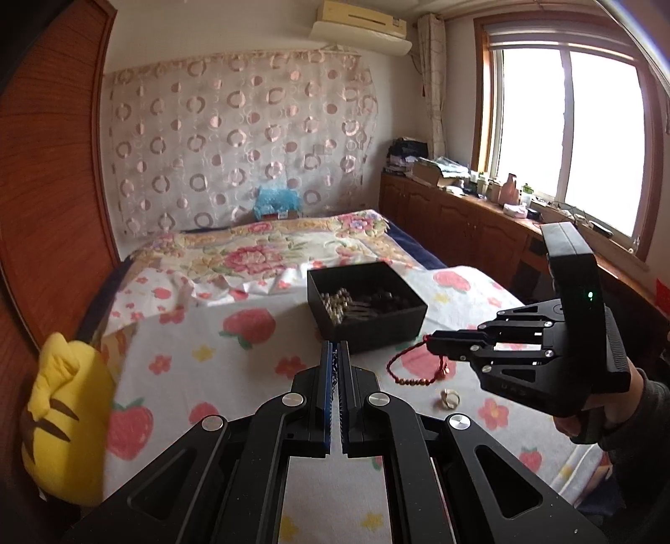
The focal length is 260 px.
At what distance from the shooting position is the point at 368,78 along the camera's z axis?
5.541 feet

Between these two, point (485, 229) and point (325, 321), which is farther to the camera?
point (485, 229)

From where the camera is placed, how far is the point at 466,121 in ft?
5.27

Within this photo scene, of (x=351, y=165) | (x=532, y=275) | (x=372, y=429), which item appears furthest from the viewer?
(x=351, y=165)

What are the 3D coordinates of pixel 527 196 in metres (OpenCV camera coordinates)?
(1.264, -0.581, 1.263)

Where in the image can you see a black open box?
[369,308]

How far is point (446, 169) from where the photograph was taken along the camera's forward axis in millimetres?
1562

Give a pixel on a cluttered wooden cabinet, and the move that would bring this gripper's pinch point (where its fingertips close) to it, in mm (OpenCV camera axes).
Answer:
[461, 209], offset (827, -524, 1360)

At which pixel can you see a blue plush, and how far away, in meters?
(277, 201), 1.986 meters

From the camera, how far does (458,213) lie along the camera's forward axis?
4.992ft

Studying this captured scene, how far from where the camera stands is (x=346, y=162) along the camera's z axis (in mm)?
2046

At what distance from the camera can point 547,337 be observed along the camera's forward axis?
14.4 cm

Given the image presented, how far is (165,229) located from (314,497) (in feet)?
7.22

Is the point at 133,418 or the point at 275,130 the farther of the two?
the point at 275,130

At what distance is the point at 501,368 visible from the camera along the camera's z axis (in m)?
0.14

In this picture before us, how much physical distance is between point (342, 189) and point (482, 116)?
1384 mm

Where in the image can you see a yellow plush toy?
(67, 423)

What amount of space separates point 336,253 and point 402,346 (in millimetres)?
895

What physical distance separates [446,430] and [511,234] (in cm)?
149.4

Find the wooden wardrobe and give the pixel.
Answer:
(50, 188)

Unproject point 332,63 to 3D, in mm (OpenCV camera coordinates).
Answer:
(-16, -1819, 1536)

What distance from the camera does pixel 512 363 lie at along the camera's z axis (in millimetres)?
146

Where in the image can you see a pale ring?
(449, 400)
